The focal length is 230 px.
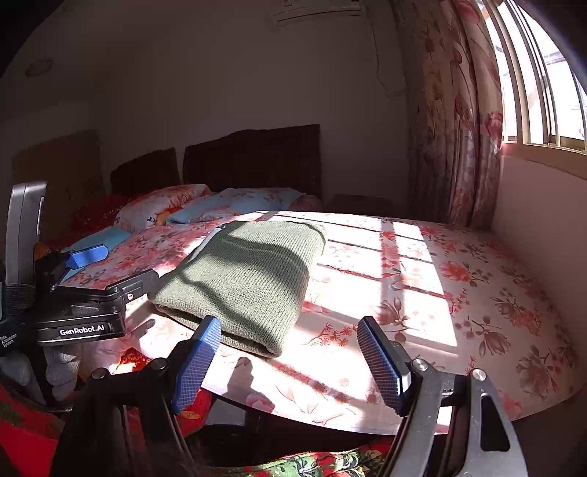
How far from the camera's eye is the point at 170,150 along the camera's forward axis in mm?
2224

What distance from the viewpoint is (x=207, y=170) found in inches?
82.92

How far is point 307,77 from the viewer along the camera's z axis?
4.863 feet

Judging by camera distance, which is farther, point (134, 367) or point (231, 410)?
point (134, 367)

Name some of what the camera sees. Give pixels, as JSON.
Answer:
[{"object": "window", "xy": [532, 73]}]

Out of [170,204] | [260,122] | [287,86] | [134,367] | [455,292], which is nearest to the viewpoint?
[134,367]

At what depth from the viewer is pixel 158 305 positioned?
29.6 centimetres

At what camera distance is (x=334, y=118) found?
158.9 cm

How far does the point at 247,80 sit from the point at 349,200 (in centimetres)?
150.6

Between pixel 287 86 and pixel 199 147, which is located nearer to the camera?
pixel 287 86

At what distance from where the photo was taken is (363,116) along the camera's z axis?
1.491m

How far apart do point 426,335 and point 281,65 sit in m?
2.213

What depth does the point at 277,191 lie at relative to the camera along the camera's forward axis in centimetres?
153.4

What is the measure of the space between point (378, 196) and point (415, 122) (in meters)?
0.723

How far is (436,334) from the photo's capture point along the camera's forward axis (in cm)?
23.0

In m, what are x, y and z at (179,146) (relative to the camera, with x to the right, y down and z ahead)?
(-1.270, -1.283, 2.188)

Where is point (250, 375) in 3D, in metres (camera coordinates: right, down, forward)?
(-0.041, 0.129, 0.218)

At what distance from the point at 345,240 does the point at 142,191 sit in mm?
3038
